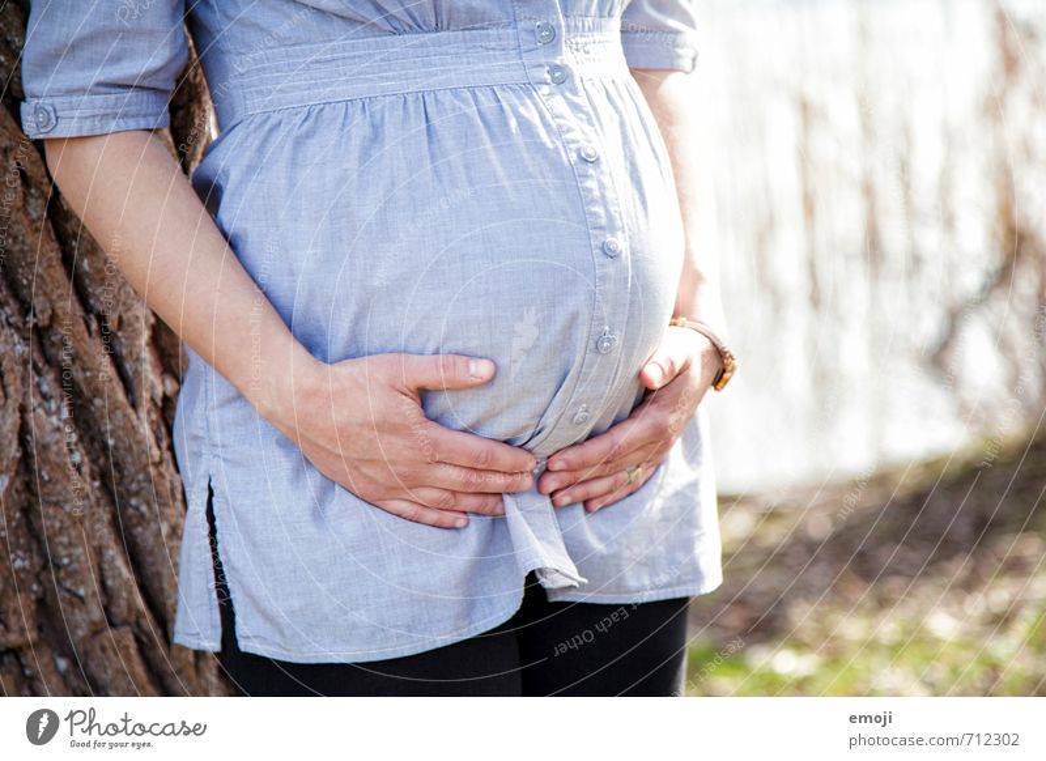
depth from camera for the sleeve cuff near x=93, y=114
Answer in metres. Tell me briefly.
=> Estimated at 1.39m.
